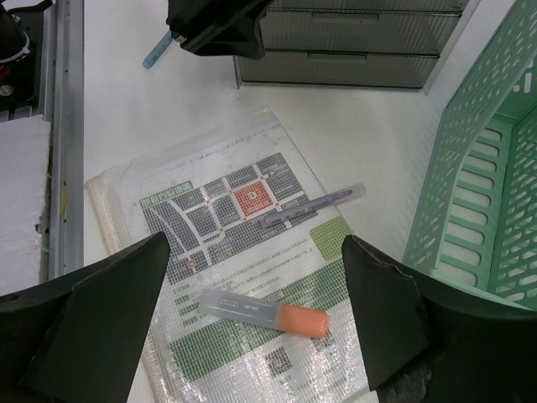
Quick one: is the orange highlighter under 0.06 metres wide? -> Yes
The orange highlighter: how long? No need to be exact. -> I'd guess 0.12 metres.
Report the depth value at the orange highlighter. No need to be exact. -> Roughly 0.29 metres.
